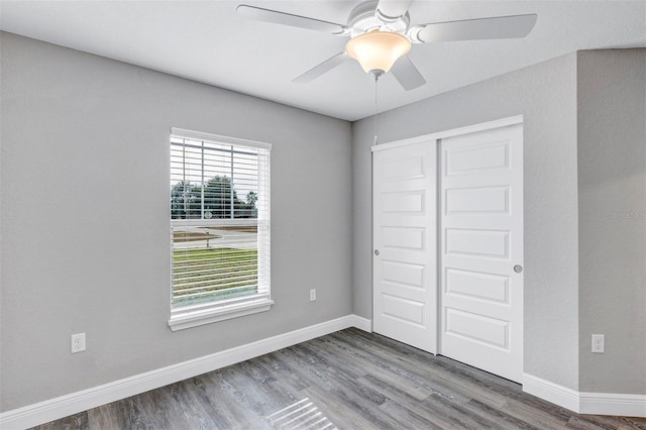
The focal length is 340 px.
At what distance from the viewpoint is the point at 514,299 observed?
103 inches

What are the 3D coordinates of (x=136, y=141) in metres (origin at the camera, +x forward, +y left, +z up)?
(2.47, 1.37, 0.54)

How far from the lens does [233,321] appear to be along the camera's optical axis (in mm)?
2994

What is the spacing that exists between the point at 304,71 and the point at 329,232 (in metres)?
1.76

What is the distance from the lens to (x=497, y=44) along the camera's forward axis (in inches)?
86.4

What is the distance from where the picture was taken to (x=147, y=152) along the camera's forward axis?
2527mm

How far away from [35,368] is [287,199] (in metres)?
2.22

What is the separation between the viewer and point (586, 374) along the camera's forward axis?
2.26 meters

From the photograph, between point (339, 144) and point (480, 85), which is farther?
point (339, 144)

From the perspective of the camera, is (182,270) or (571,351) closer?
(571,351)

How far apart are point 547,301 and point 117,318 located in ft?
10.1

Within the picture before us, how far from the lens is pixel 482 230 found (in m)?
2.80

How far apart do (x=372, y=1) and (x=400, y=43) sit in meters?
0.30

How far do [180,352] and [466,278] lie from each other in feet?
8.11

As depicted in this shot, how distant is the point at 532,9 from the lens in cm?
177

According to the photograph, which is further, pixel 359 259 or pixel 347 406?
pixel 359 259

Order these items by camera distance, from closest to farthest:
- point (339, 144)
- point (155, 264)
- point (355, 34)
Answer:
point (355, 34) → point (155, 264) → point (339, 144)

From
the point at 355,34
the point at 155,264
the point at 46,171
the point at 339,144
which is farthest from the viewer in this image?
the point at 339,144

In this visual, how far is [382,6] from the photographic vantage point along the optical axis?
1389mm

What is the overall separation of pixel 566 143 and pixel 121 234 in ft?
10.5

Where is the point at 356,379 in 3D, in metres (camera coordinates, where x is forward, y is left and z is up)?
(2.71, -0.27, -1.32)

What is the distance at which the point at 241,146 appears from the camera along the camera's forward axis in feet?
10.0

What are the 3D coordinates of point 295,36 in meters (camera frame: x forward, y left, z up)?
(2.07, 0.17, 1.10)
